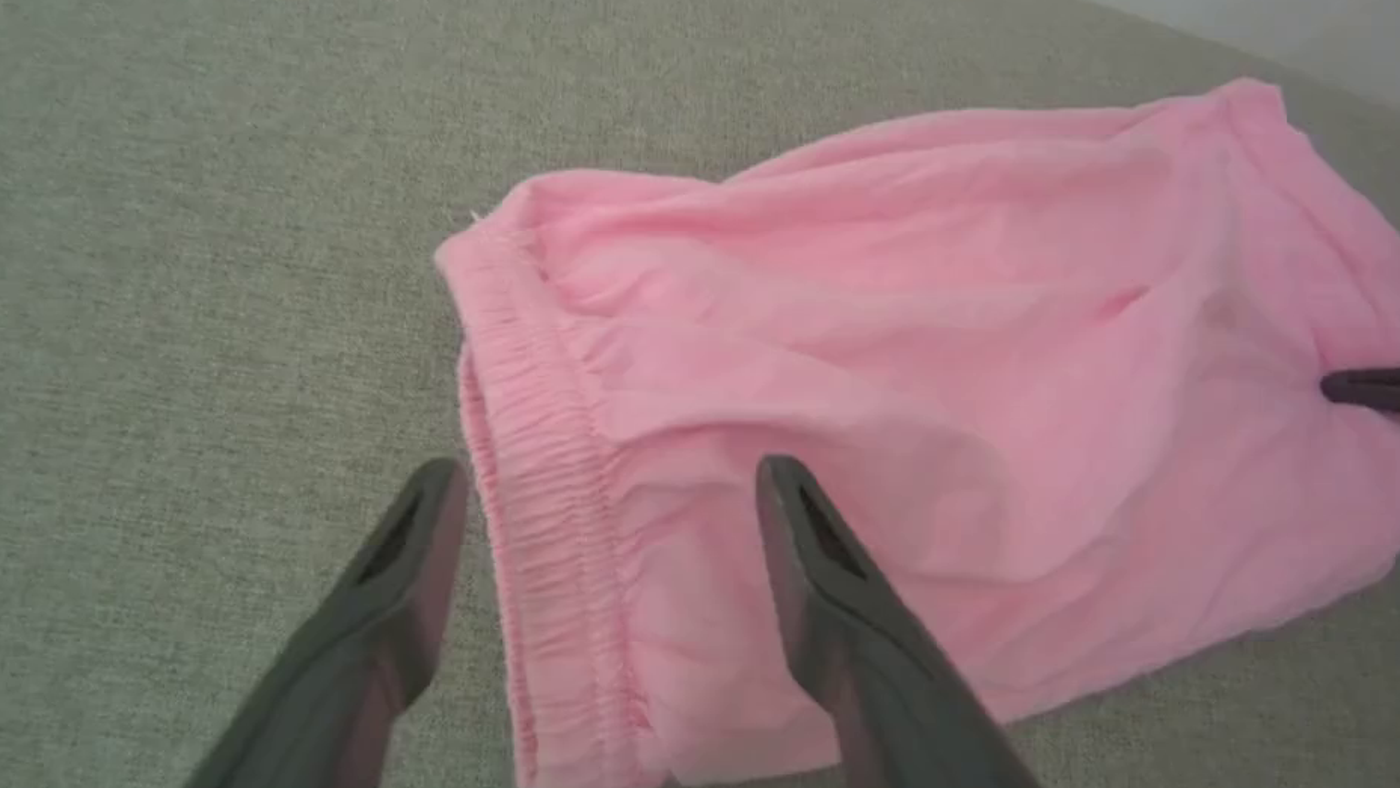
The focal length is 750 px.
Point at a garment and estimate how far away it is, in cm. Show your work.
Position in the image: (1019, 310)
Opposite edges: (921, 117), (1015, 718)
Span in pixels = sqrt((1015 - 921)^2 + (718 - 117)^2) = 608 px
Physical span: about 16.8 cm
Depth = focal length * physical span / span in pixels = 750 * 16.8 / 608 = 20.7 cm
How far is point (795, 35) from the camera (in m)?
0.286
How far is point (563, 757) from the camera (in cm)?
13.0
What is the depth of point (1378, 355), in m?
0.216
